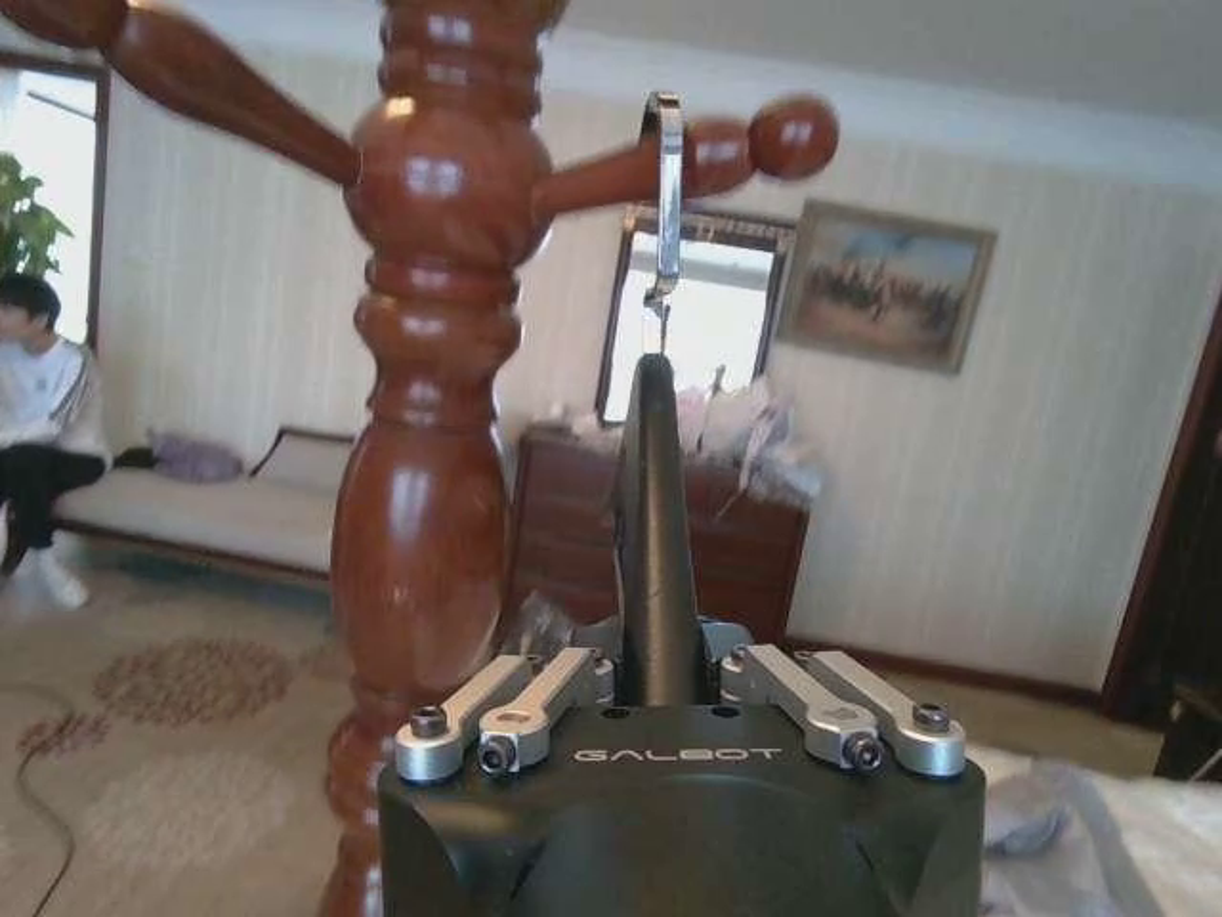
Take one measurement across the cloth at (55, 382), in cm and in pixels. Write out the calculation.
Physical span ≈ 38.8 cm
Opposite edges: (55, 341), (55, 446)
Span in the image = 446 − 341 = 105 px
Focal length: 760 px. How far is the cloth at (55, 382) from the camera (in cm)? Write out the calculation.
Depth = focal length × physical span / span in the image = 760 × 38.8 / 105 = 280.8 cm
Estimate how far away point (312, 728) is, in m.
2.272
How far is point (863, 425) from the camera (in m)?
3.343
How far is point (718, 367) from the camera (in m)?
3.237
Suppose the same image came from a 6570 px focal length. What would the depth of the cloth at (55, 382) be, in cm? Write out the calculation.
Depth = focal length × physical span / span in the image = 6570 × 38.8 / 105 = 2427.8 cm
